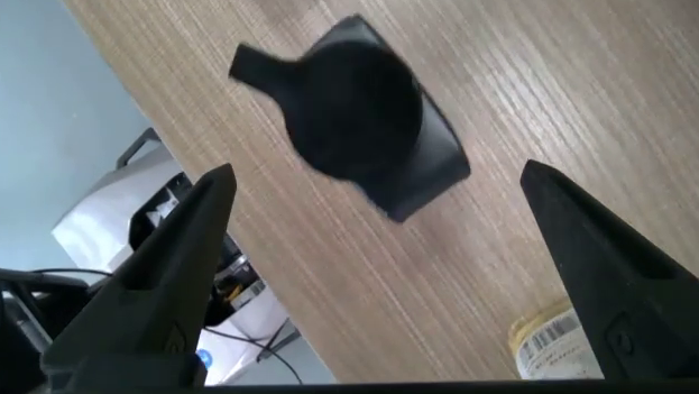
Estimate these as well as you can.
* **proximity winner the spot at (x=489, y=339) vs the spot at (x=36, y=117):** spot at (x=489, y=339)
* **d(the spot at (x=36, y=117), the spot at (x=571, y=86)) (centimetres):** 145
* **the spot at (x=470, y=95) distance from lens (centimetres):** 20
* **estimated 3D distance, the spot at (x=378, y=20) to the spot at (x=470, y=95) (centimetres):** 7
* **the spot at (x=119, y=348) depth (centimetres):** 6
